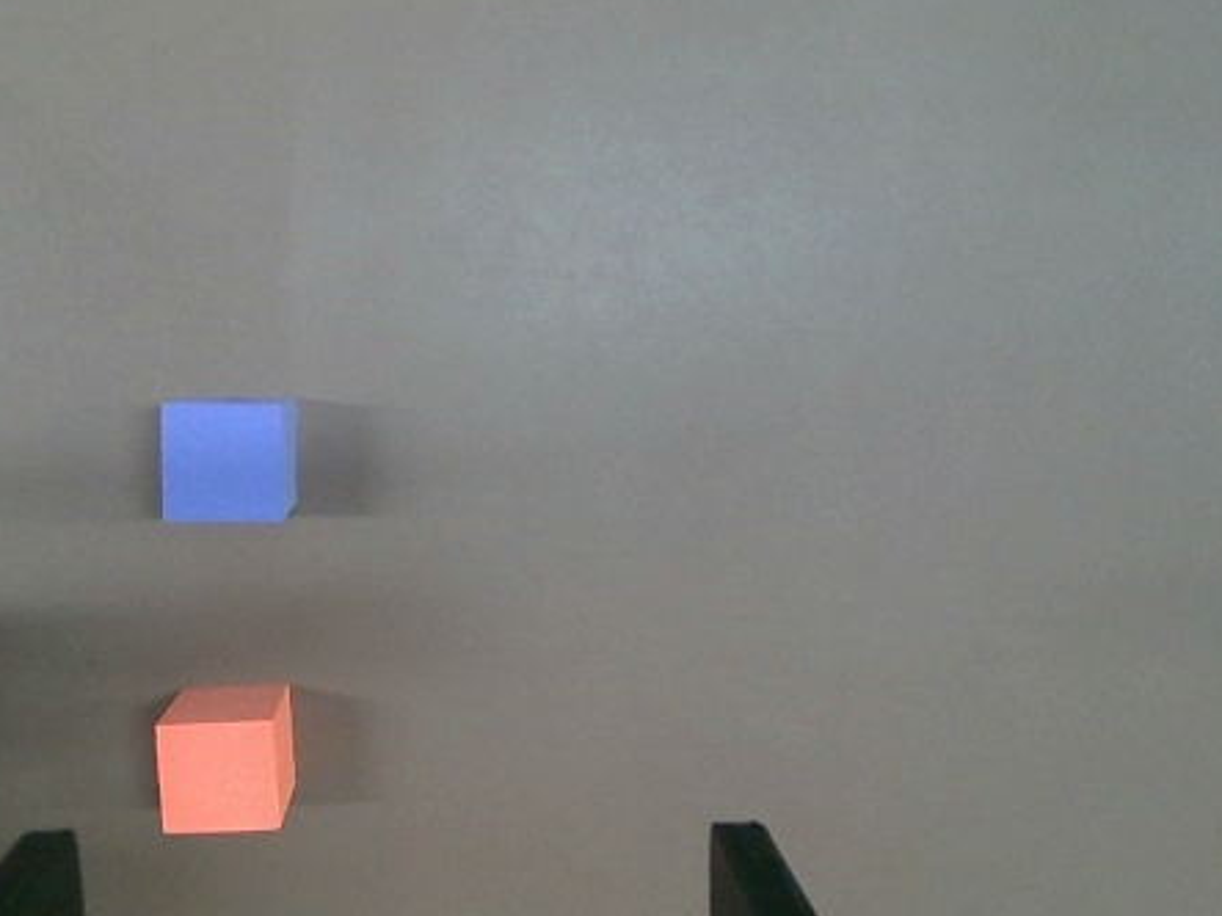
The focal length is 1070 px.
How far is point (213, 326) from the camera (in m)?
0.585
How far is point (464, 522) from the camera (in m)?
0.600
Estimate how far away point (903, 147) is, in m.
0.578
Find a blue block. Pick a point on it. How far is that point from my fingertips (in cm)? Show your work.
Where the fingertips would meet: pixel (397, 845), depth ≈ 16.4 cm
Blue block: pixel (224, 451), depth ≈ 52.8 cm
Forward = object depth - fingertip depth = 52.8 - 16.4 = 36.4 cm
Right of the fingertips ≈ -10.9 cm
Down from the fingertips ≈ -6.3 cm
Straight-line distance = sqrt(forward^2 + right^2 + down^2) = sqrt(36.4^2 + (-10.9)^2 + (-6.3)^2) = 38.5 cm
